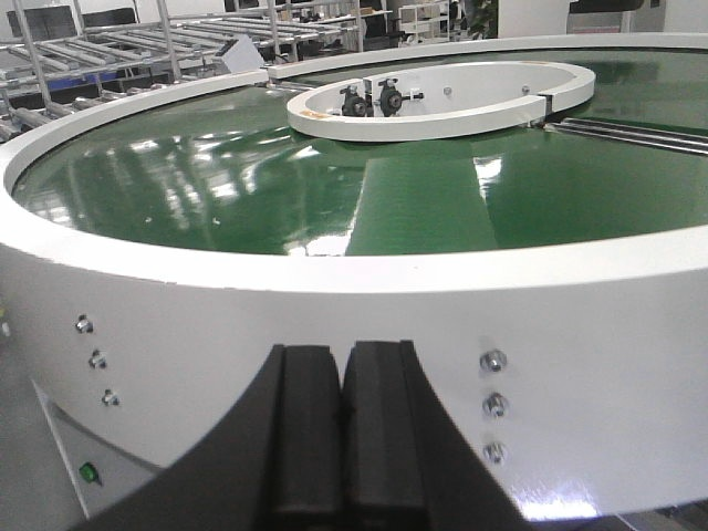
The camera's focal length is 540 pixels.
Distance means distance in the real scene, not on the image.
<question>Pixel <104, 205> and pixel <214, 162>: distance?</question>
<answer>213 millimeters</answer>
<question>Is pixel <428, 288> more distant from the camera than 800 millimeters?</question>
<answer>no</answer>
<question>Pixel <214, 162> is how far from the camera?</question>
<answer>931 millimeters</answer>
